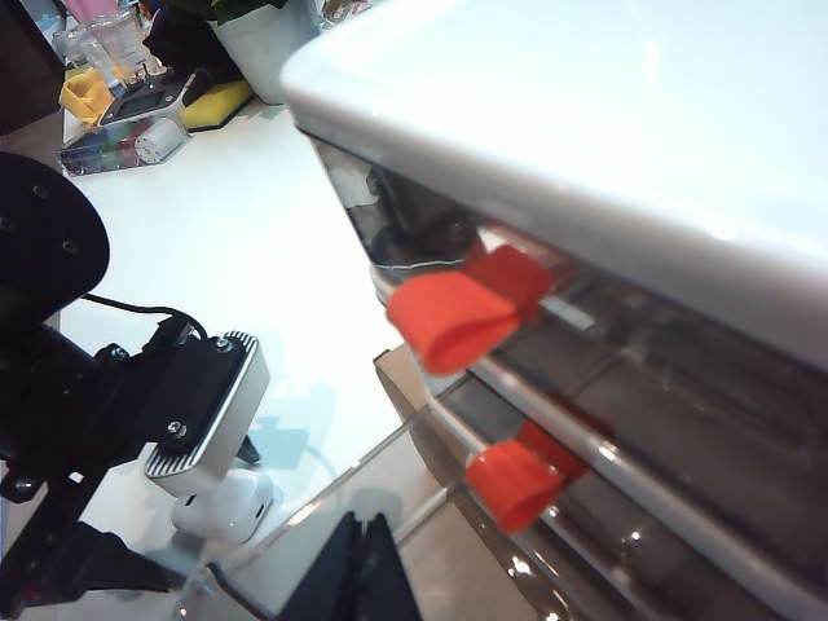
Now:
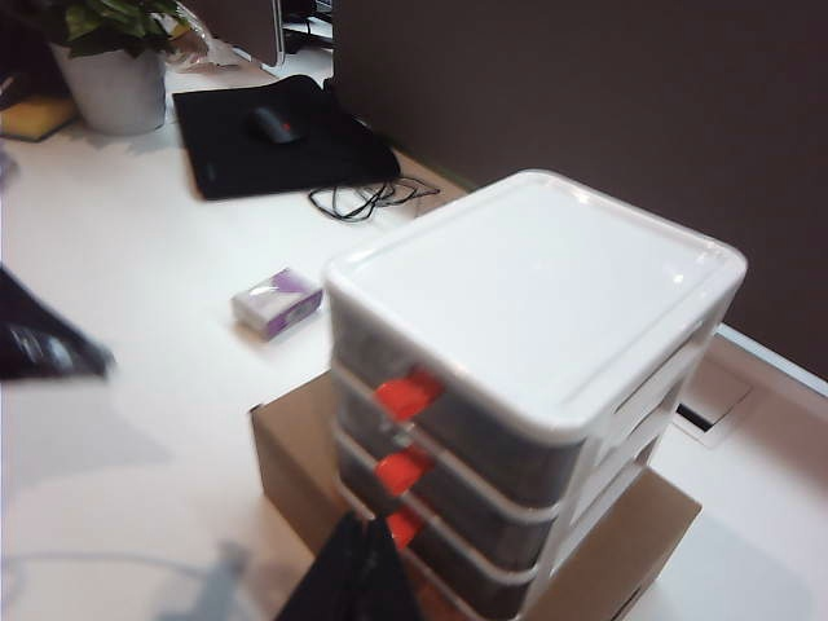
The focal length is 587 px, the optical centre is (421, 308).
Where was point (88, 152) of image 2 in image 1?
[263, 124]
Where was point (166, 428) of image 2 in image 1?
[321, 391]
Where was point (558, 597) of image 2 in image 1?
out of view
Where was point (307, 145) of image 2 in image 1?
hidden
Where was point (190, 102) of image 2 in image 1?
hidden
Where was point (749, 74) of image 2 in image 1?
out of view
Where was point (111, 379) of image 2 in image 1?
[271, 342]
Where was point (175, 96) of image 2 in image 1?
hidden
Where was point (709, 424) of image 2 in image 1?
out of view
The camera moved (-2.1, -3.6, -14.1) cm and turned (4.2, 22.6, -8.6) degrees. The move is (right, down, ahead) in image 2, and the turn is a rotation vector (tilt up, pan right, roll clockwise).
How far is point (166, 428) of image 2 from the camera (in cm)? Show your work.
Match in image 1: (321, 391)
Lens distortion: small
Without the rotation = (321, 391) rotated by (-4.2, -22.6, 8.6) degrees = (29, 415)
Disparity in x = 29 - 166 = -137 px
Pixels from centre = 29 - 421 = -392 px
Depth = (focal length * move right - pixels from centre * move ahead) / disparity = (587 * (-2.1) - (-392) * (-14.1)) / (-137) = (-1232.7 - 5527.2) / (-137) = -6759.9 / (-137) = 49.3 cm
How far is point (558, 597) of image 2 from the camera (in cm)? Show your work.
Match in image 1: out of view, so can't triangulate
Depth ~ 30.9 cm
